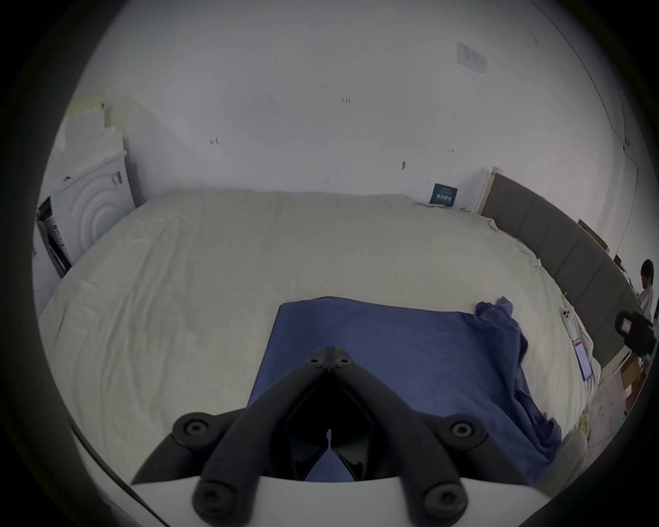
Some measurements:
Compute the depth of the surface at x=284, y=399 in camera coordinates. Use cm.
6.1

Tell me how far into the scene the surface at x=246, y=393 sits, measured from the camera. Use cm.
21.9

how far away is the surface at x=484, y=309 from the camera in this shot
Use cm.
34.6

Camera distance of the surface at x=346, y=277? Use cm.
42.3

